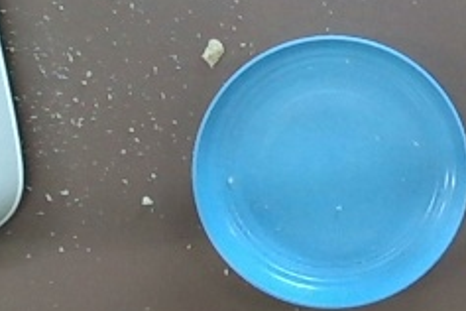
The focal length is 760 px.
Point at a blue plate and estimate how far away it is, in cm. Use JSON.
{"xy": [329, 156], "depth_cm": 55.8}
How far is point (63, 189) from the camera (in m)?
0.568
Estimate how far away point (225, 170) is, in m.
0.556
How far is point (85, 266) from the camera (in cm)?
57.7
